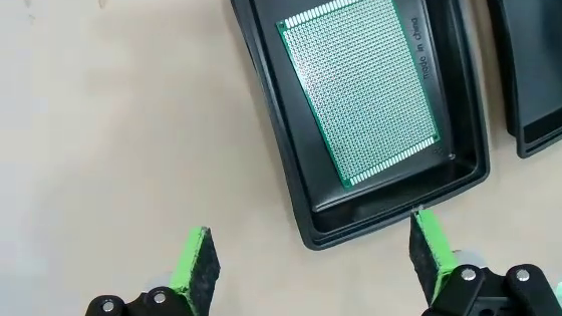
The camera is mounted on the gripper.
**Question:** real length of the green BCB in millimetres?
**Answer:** A ruler laid along the green BCB would read about 118 millimetres.

